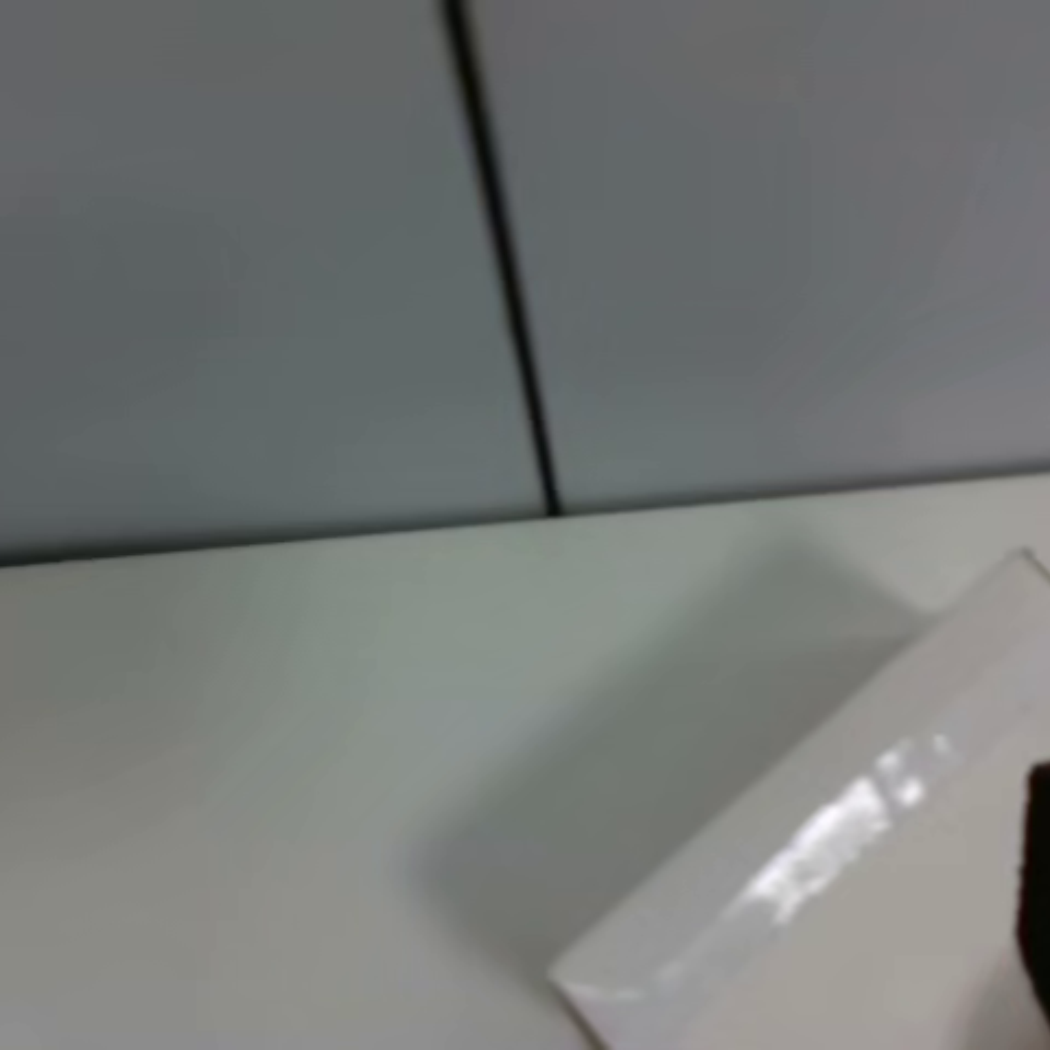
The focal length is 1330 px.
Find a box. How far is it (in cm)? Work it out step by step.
Position in the image: (847, 812)
Endpoints: (784, 760), (868, 852)
Size in the image = sqrt((868 - 784)**2 + (852 - 760)**2) = 125 px
Actual size ~ 2.7 cm
Distance = focal length * actual size / size in the image = 1330 * 2.7 / 125 = 28.7 cm
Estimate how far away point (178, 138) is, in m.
0.27
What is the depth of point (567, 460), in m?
0.37
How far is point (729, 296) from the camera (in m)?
0.32
